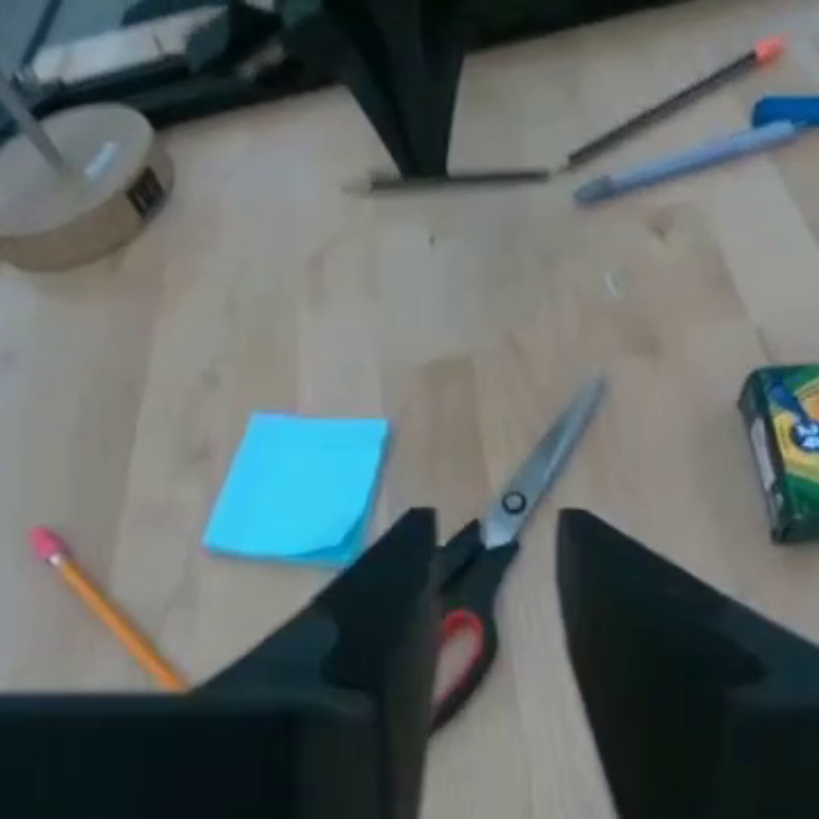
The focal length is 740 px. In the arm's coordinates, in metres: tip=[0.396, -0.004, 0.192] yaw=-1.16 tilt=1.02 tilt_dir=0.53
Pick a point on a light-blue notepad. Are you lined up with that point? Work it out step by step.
Light-blue notepad: pixel (294, 503)
Spot straight below the gripper: (574, 797)
Error right in the image ~ -0.116 m
Error up in the image ~ 0.128 m
Image right, in the arm's axes = (cos(yaw), sin(yaw)) = (cos(-1.16), sin(-1.16)) = (0.399, -0.917)
Image up, in the arm's axes = (-sin(yaw), cos(yaw)) = (0.917, 0.399)
Move = error right * image right + error up * image up = -0.116 * (0.399, -0.917) + 0.128 * (0.917, 0.399) = (0.071, 0.157) m
Target = tip + move = (0.396, -0.004) + (0.071, 0.157) = (0.467, 0.153) m
Distance to move = sqrt(0.071**2 + 0.157**2) = 0.172 m
Lined up (within 0.02 m)? 0.172 >= 0.02, so no
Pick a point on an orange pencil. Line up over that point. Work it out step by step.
Orange pencil: pixel (51, 549)
Spot straight below the gripper: (574, 797)
Error right in the image ~ -0.241 m
Error up in the image ~ 0.117 m
Image right, in the arm's axes = (cos(yaw), sin(yaw)) = (cos(-1.16), sin(-1.16)) = (0.399, -0.917)
Image up, in the arm's axes = (-sin(yaw), cos(yaw)) = (0.917, 0.399)
Move = error right * image right + error up * image up = -0.241 * (0.399, -0.917) + 0.117 * (0.917, 0.399) = (0.011, 0.268) m
Target = tip + move = (0.396, -0.004) + (0.011, 0.268) = (0.407, 0.264) m
Distance to move = sqrt(0.011**2 + 0.268**2) = 0.268 m
Lined up already (within 0.02 m)? 0.268 >= 0.02, so no
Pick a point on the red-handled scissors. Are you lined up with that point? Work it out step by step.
Red-handled scissors: pixel (476, 556)
Spot straight below the gripper: (574, 797)
Error right in the image ~ -0.030 m
Error up in the image ~ 0.094 m
Image right, in the arm's axes = (cos(yaw), sin(yaw)) = (cos(-1.16), sin(-1.16)) = (0.399, -0.917)
Image up, in the arm's axes = (-sin(yaw), cos(yaw)) = (0.917, 0.399)
Move = error right * image right + error up * image up = -0.030 * (0.399, -0.917) + 0.094 * (0.917, 0.399) = (0.074, 0.065) m
Target = tip + move = (0.396, -0.004) + (0.074, 0.065) = (0.470, 0.061) m
Distance to move = sqrt(0.074**2 + 0.065**2) = 0.098 m
Lined up (within 0.02 m)? 0.098 >= 0.02, so no
